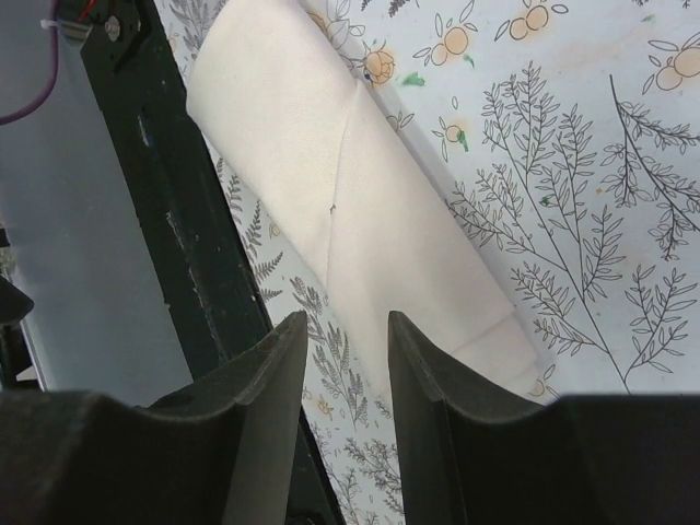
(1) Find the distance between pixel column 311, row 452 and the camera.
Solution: ~31.8 cm.
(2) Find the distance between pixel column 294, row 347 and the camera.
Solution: ~11.7 cm.
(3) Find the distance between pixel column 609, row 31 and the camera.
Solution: ~16.9 cm.
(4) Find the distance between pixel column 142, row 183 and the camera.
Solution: ~39.0 cm.
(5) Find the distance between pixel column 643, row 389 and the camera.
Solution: ~18.3 cm.
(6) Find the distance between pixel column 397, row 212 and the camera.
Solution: ~20.1 cm.
